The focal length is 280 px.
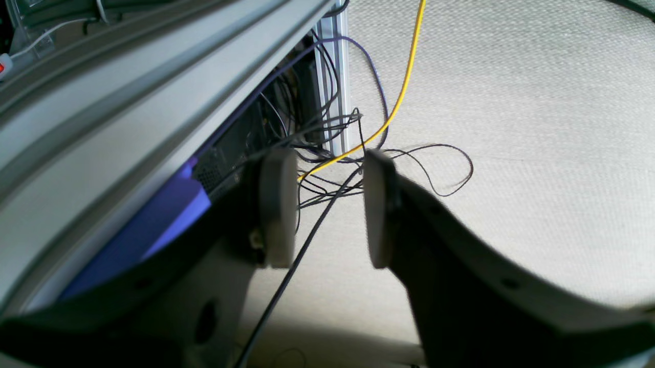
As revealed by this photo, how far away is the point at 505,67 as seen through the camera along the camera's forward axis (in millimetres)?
448

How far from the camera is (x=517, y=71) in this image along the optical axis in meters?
0.45

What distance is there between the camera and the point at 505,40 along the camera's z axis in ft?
1.40
